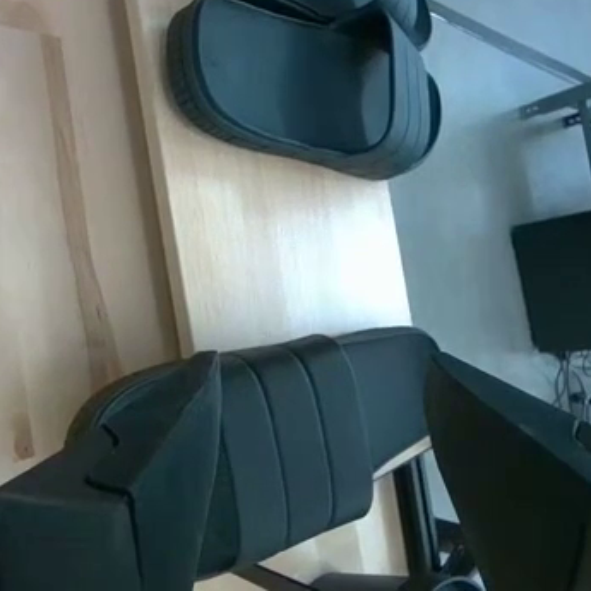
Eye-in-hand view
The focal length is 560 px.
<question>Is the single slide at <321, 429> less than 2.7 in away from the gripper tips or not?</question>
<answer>No</answer>
